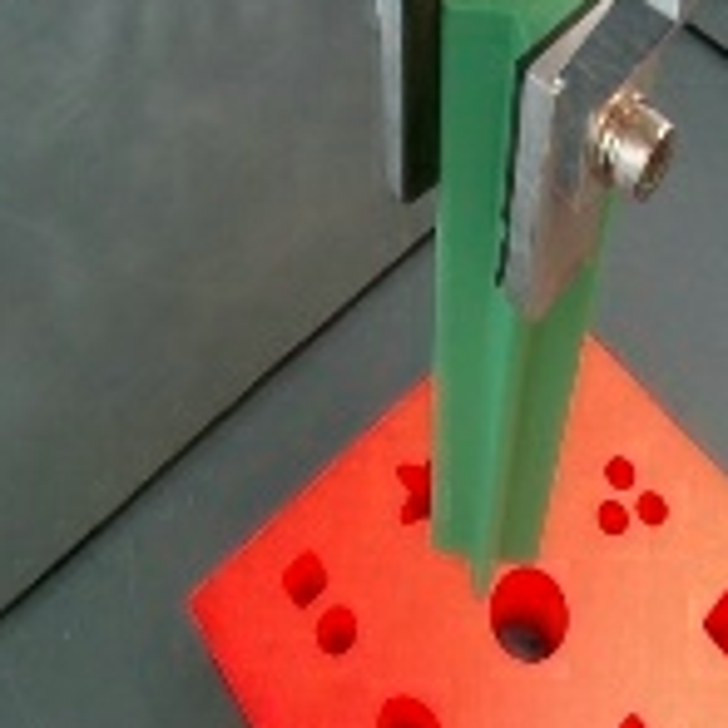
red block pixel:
(567, 671)
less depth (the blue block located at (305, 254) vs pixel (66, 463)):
not in frame
